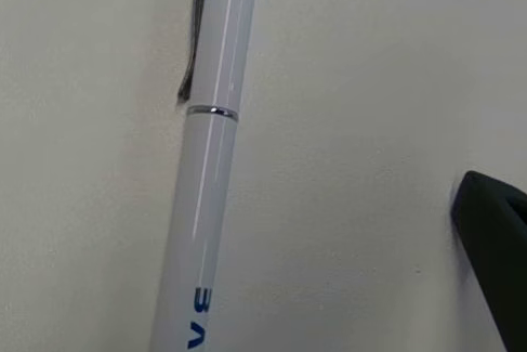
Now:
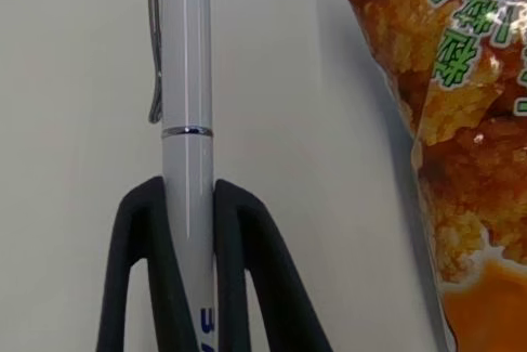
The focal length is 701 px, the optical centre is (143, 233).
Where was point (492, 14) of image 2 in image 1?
out of view
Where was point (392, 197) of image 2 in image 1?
out of view
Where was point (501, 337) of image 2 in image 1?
out of view
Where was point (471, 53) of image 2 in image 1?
out of view
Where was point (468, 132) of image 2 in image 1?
out of view
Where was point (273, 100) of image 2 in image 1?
out of view
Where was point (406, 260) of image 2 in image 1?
out of view
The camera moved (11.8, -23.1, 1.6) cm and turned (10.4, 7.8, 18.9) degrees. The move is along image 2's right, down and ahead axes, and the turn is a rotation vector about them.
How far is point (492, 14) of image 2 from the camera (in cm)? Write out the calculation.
Match in image 1: out of view, so can't triangulate
Estimated depth ≈ 15.5 cm
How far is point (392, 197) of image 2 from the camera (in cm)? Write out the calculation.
Match in image 1: out of view, so can't triangulate
Estimated depth ≈ 19.4 cm
